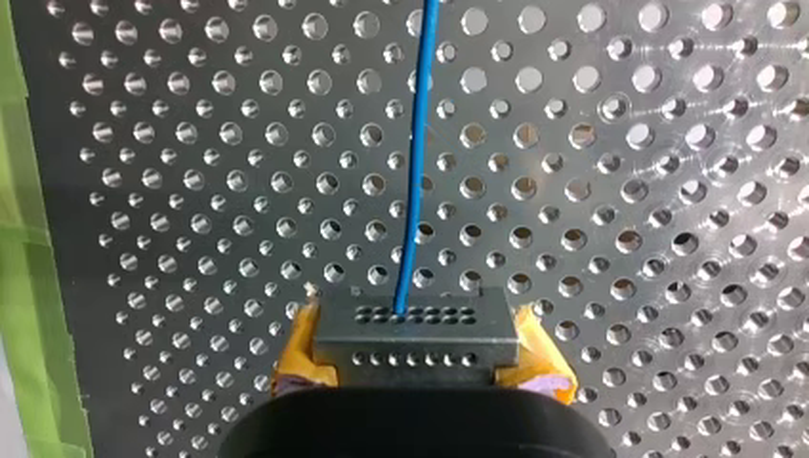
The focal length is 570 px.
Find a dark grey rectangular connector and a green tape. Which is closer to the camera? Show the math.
Dark grey rectangular connector: pixel (439, 348), depth ~ 11.4 cm
Green tape: pixel (35, 334), depth ~ 29.8 cm
Depths: 11.4 < 29.8
Closer: dark grey rectangular connector
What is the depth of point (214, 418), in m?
0.294
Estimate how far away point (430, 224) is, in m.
0.236
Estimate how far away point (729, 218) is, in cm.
21.3
